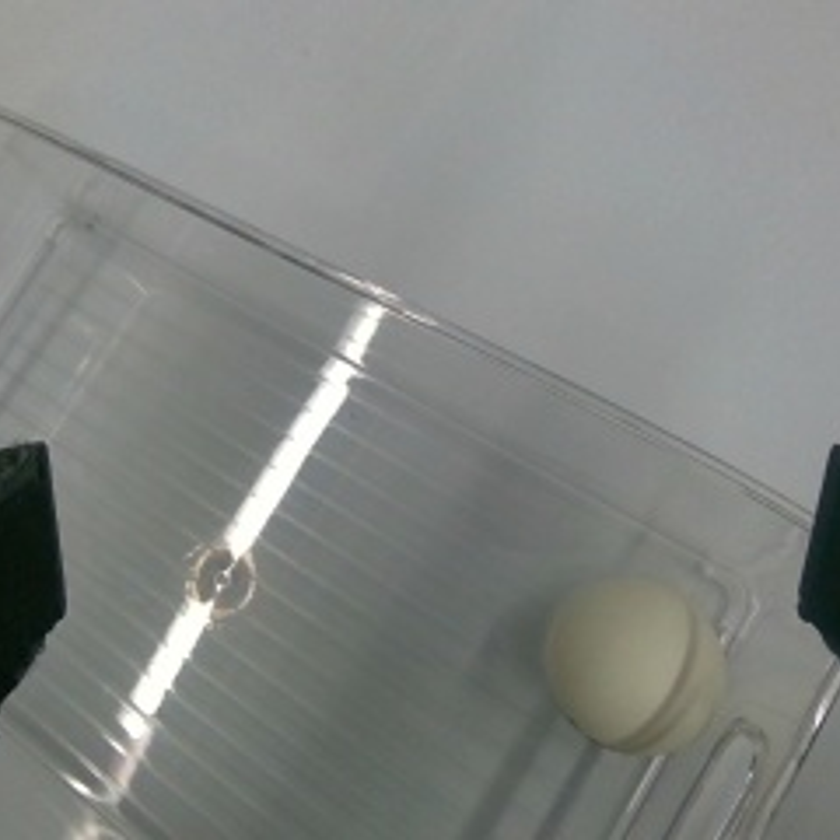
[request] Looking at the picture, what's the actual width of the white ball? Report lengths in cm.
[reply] 4.0cm
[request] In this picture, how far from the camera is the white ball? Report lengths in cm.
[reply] 16.6cm
